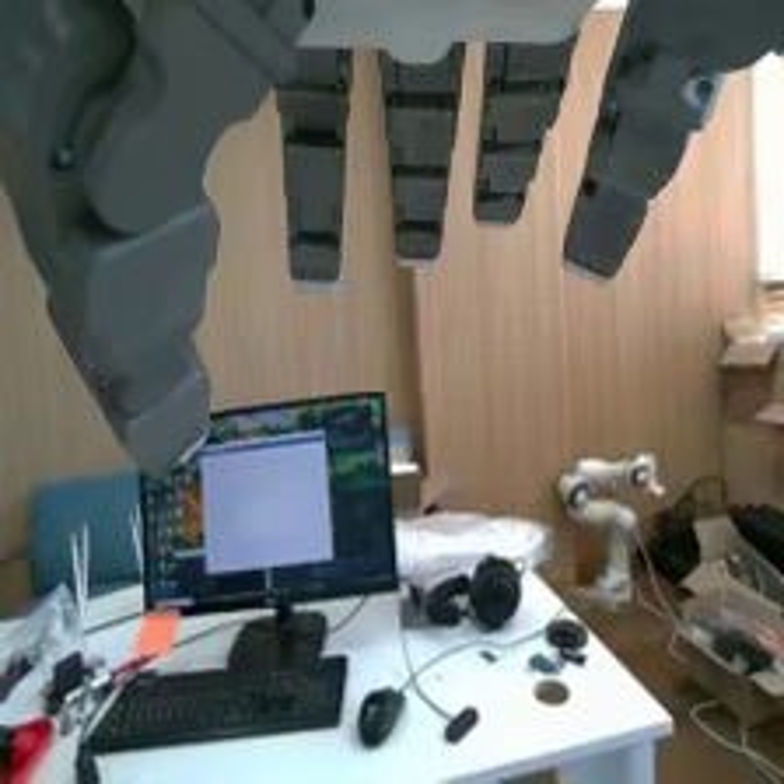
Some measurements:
Query: longest dimension the monitor
Result: About 21.1 inches
Query: distance camera the monitor
Result: About 40.3 inches
